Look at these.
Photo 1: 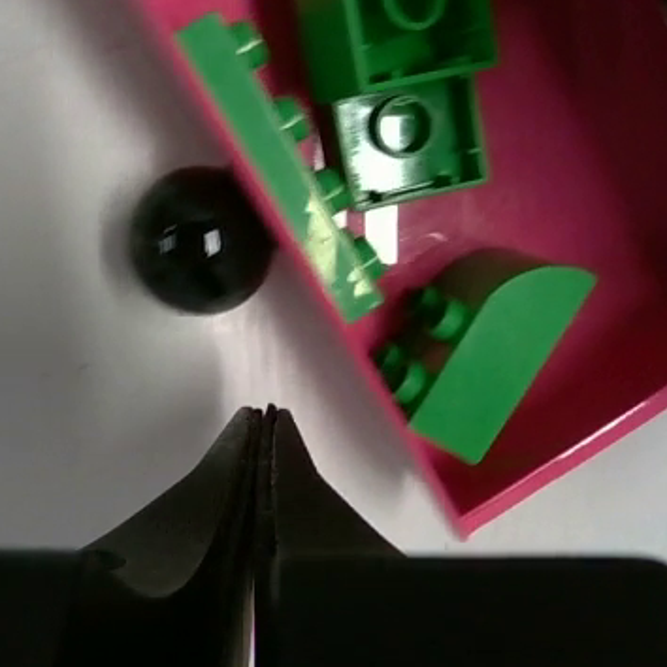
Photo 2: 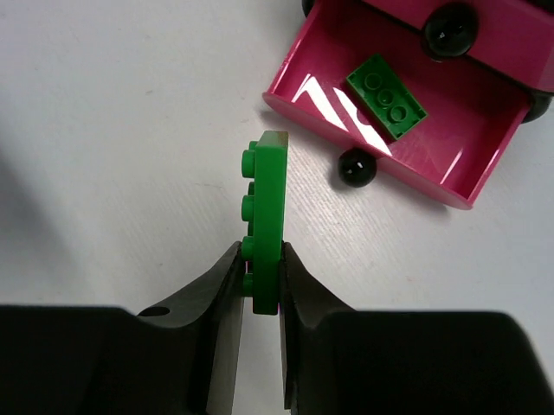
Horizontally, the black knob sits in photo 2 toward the right.
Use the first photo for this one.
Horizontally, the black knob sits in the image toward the left.
